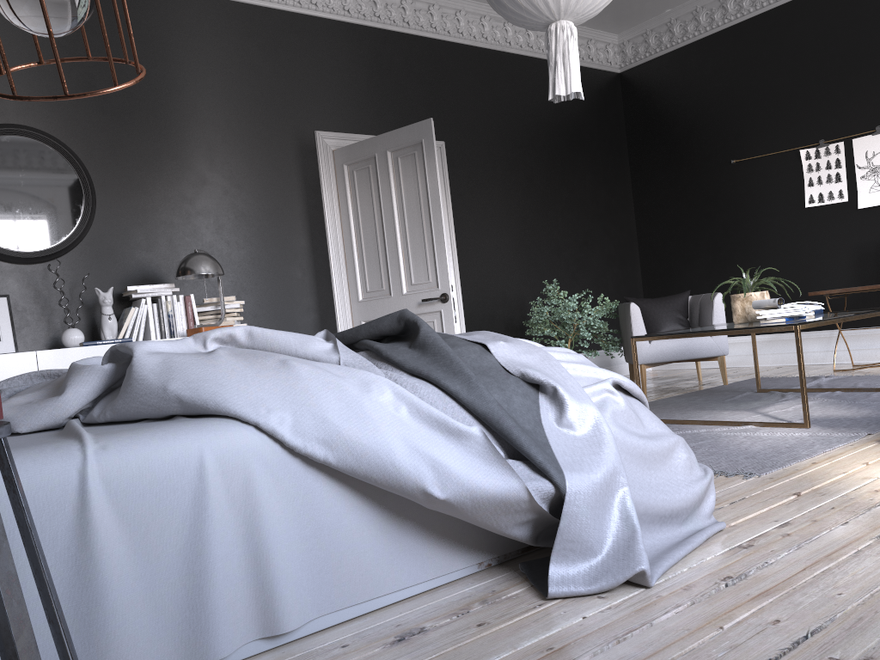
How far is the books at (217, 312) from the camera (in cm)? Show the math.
Edges: (197, 311), (243, 311)
Real span: about 33.5 cm
Apparent span = 243 - 197 = 46 px
Focal length: about 760 px
Distance from the camera = focal length * real span / apparent span = 760 * 33.5 / 46 = 553.5 cm
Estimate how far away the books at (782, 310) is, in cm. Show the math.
Edges: (756, 312), (807, 308)
Real span: about 30.2 cm
Apparent span = sqrt((807 - 756)^2 + (312 - 308)^2) = 51 px
Distance from the camera = focal length * real span / apparent span = 760 * 30.2 / 51 = 450.0 cm
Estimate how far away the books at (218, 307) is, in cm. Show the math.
Edges: (196, 308), (243, 308)
Real span: about 33.9 cm
Apparent span = 243 - 196 = 47 px
Distance from the camera = focal length * real span / apparent span = 760 * 33.9 / 47 = 548.2 cm
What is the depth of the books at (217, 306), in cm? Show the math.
Edges: (197, 308), (243, 304)
Real span: about 34.5 cm
Apparent span = sqrt((243 - 197)^2 + (308 - 304)^2) = 46 px
Distance from the camera = focal length * real span / apparent span = 760 * 34.5 / 46 = 570.0 cm
